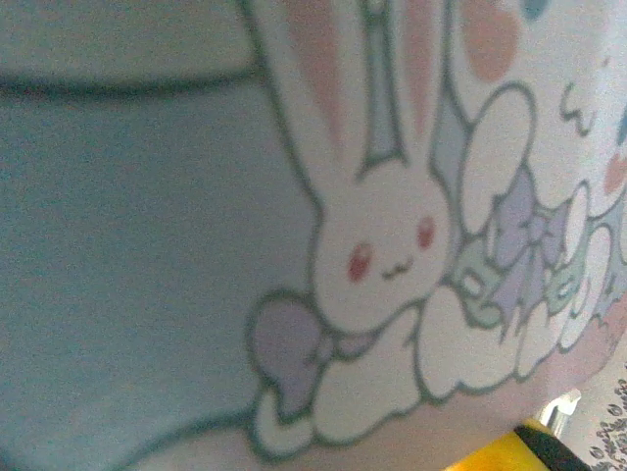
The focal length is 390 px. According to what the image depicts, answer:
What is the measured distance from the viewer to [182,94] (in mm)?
34

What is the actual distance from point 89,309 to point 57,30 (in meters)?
0.022

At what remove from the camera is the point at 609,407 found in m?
0.487

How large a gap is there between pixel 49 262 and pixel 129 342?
10mm

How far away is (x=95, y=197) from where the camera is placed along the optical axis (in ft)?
0.106

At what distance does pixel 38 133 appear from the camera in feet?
0.097

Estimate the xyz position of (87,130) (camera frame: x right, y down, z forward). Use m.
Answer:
(-0.018, -0.009, 0.031)

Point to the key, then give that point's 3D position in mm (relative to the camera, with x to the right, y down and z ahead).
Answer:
[561, 412], at (257, 175, 383)

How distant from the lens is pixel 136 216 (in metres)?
0.034

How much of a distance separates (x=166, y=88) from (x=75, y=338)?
0.023 m

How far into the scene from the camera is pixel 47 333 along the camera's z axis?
0.107 ft

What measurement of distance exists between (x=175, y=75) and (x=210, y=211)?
0.012m

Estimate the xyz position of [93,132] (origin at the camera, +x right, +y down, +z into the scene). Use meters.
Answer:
(-0.017, -0.009, 0.031)

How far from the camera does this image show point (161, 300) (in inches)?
1.43

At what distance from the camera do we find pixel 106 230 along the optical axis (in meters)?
0.033
